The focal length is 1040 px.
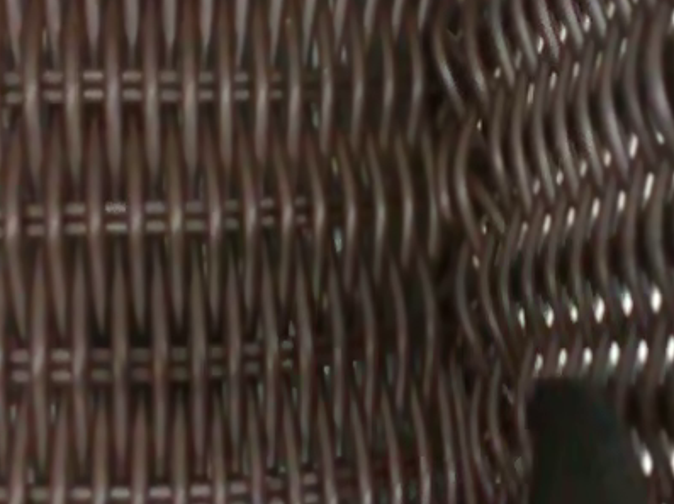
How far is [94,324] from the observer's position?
0.634 ft

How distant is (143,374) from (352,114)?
0.06 meters

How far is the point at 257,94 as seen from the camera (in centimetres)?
19.6

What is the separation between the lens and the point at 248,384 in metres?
0.20

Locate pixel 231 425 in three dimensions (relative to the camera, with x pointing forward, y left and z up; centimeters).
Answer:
(19.4, 1.9, -3.2)

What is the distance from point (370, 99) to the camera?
0.20 meters

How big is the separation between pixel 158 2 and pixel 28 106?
31 millimetres

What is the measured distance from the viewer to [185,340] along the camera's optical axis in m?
0.19

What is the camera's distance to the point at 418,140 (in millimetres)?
200

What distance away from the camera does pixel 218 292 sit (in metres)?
0.20

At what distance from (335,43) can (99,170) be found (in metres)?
0.05

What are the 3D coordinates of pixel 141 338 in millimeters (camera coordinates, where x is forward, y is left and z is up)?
(194, 36, -16)

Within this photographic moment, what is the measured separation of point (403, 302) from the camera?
0.645 feet

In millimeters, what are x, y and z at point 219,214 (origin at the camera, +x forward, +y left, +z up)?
(195, 22, 7)

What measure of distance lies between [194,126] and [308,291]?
37mm

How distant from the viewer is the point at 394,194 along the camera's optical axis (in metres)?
0.20

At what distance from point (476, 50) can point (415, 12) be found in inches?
0.59

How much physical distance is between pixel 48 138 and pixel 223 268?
0.128 feet
